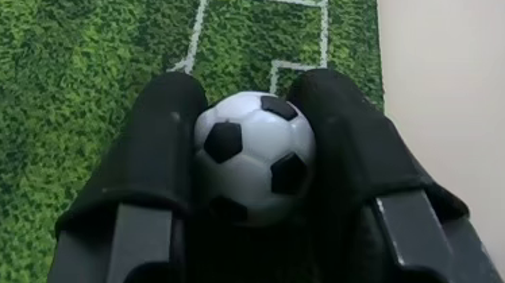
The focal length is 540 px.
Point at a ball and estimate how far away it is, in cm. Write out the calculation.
Pixel: (253, 158)
Endpoints: (255, 92), (255, 225)
Size in the image = 225 − 92 = 133 px
Real size ≈ 2.0 cm
Depth = focal length × real size / size in the image = 540 × 2.0 / 133 = 8.1 cm
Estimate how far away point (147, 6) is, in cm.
13.0
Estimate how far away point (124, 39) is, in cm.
12.3
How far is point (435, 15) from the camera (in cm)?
13.4
